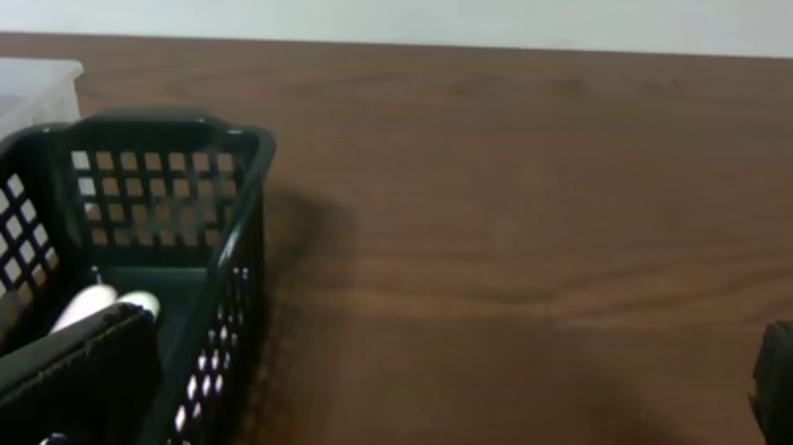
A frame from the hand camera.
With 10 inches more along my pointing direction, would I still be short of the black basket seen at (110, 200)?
No
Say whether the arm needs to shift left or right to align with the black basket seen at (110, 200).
Should be left.
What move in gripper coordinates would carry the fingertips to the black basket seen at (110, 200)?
Move the gripper 7.0 inches to the left, 3.8 inches down and 8.2 inches forward.
